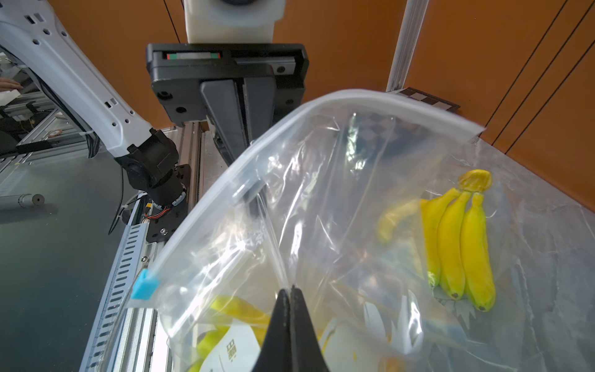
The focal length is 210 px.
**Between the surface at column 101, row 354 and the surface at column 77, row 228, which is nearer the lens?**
The surface at column 101, row 354

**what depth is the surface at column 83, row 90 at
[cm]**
29.3 cm

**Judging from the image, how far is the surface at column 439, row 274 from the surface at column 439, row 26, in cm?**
65.8 cm

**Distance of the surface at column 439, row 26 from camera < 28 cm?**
No

